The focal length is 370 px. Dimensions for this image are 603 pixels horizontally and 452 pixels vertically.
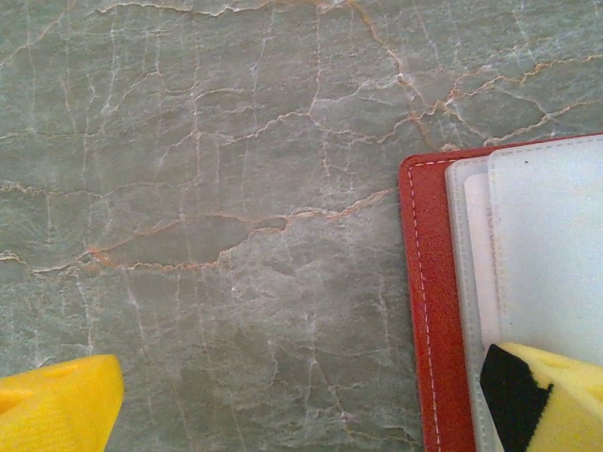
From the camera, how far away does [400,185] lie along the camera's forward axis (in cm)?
11.3

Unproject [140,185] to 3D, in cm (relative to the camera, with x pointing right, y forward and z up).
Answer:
(-5.6, 13.3, 1.5)

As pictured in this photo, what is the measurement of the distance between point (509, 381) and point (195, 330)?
0.294 feet

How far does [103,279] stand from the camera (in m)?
0.130

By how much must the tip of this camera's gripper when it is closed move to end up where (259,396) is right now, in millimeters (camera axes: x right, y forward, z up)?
(-13, 20, -18)

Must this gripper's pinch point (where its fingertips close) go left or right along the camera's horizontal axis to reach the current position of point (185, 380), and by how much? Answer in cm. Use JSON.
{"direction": "left", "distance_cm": 3.7}

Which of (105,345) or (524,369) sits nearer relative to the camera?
(524,369)

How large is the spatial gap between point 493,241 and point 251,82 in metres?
0.093

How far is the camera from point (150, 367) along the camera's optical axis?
122 mm

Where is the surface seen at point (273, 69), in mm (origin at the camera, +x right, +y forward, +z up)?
(-8, 129, 55)

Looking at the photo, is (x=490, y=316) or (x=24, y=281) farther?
(x=24, y=281)

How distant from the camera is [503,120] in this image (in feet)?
0.364

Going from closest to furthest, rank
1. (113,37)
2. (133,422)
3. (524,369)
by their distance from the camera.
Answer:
(524,369), (133,422), (113,37)

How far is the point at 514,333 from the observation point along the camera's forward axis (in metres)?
0.097

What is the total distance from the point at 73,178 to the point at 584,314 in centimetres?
16.8

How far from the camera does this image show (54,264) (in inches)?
5.34

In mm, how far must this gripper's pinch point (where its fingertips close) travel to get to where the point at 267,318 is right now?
26

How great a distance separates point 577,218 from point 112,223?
14.4 cm

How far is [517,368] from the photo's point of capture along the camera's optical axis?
0.079m

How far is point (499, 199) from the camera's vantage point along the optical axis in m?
0.101

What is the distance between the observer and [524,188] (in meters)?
0.099

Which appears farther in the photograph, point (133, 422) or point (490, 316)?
point (133, 422)

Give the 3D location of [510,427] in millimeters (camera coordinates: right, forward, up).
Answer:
(48, 83, -45)

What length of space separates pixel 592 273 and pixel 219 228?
10.5cm

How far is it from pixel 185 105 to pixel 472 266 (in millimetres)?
109

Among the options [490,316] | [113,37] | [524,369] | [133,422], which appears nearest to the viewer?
[524,369]

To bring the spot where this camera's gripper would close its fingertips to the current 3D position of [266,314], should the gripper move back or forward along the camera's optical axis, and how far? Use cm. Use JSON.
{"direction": "forward", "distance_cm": 2.3}
